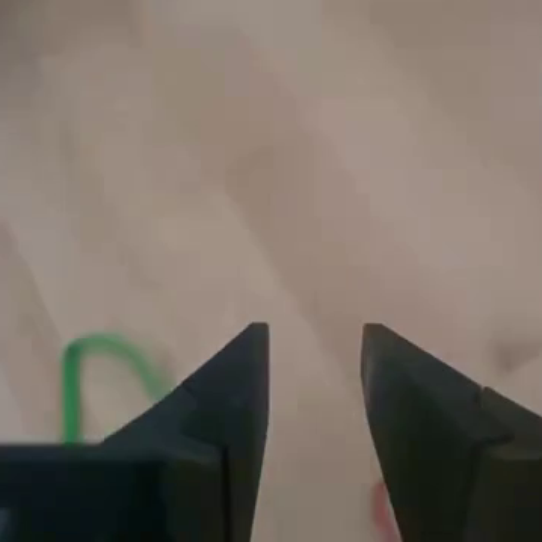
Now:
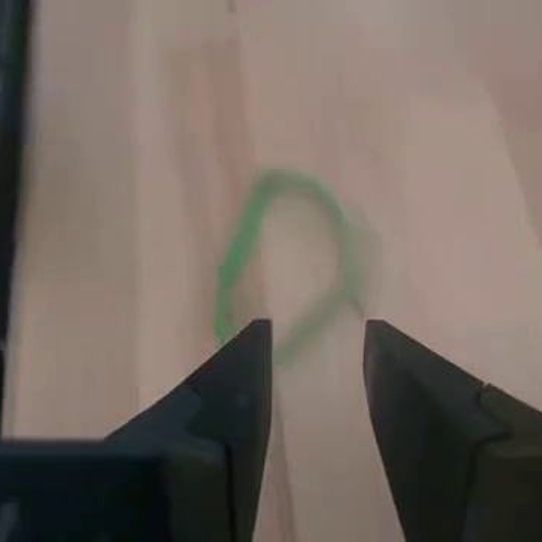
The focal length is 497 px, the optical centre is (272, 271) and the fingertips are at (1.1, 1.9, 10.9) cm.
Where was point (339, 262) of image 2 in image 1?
[149, 393]
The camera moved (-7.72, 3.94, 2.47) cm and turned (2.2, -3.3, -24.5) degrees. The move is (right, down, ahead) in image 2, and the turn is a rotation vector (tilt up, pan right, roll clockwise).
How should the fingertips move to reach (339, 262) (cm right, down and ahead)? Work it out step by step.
Same point in image 1: (149, 393)
Lens distortion: small
Without the rotation = (149, 393) rotated by (-2.2, 3.3, 24.5) degrees = (134, 355)
Shift in x = 134 - 339 = -205 px
Pixels from centre = 134 - 272 = -138 px
Depth = (focal length × move right - pixels from centre × move ahead) / shift = (497 × (-7.72) - (-138) × 2.47) / (-205) = (-3836.84 - (-340.86)) / (-205) = -3495.98 / (-205) = 17.1 cm
Right of the camera = (x - centre x) × depth / focal length = (339 - 272) × 17.1 / 497 = 2.3 cm
Down from the camera = (y - centre y) × depth / focal length = (262 - 271) × 17.1 / 497 = -0.3 cm
From the fingertips = (right, down, depth) - fingertips = (2.3, -0.3, 17.1) - (1.1, 1.9, 10.9) = (1.2, -2.2, 6.2) cm
Is that point where the fingertips would close? no
